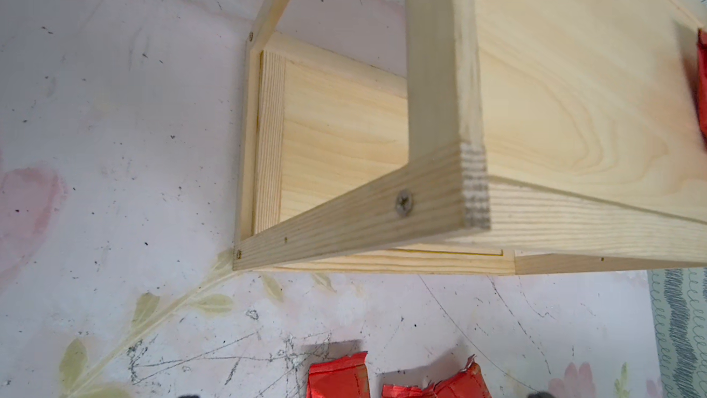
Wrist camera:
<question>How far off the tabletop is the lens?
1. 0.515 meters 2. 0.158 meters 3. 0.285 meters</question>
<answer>3. 0.285 meters</answer>
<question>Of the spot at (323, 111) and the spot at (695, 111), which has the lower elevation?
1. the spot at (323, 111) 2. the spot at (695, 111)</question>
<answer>1. the spot at (323, 111)</answer>
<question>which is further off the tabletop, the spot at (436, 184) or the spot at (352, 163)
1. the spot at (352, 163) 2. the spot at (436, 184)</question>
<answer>2. the spot at (436, 184)</answer>
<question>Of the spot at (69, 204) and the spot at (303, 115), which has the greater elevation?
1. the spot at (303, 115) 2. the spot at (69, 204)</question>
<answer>1. the spot at (303, 115)</answer>
